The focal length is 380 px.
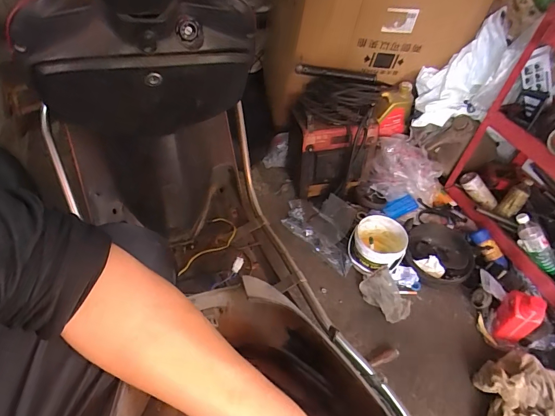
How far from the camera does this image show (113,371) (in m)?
0.296

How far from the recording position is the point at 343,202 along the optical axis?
1.369m

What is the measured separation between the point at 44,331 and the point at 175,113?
504 millimetres

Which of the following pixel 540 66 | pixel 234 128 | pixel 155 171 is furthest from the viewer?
pixel 540 66

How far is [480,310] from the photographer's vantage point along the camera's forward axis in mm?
1183

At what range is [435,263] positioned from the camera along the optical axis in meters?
1.261

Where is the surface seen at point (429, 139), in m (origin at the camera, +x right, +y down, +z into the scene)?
(0.549, -0.247, 1.363)

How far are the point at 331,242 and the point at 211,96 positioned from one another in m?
0.771

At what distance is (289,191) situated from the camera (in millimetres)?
1477

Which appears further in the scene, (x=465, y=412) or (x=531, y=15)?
(x=531, y=15)

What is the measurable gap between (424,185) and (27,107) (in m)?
1.526

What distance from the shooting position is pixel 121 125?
2.335 feet

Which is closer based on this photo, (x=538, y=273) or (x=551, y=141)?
(x=551, y=141)

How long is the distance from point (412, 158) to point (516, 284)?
0.526 meters

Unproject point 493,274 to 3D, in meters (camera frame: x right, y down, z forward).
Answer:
(0.672, 0.208, 1.173)

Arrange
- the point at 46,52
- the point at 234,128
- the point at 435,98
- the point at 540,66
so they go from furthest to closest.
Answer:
the point at 435,98 > the point at 540,66 > the point at 234,128 > the point at 46,52

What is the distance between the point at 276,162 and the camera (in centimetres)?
154.8

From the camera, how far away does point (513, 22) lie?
118.1cm

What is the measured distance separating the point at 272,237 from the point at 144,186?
32.5 centimetres

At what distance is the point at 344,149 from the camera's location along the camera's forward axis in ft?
4.297

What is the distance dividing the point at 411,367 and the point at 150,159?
88.7cm

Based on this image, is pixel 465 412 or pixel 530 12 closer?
pixel 465 412

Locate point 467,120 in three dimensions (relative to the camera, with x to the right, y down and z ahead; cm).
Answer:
(65.3, -30.1, 130.0)
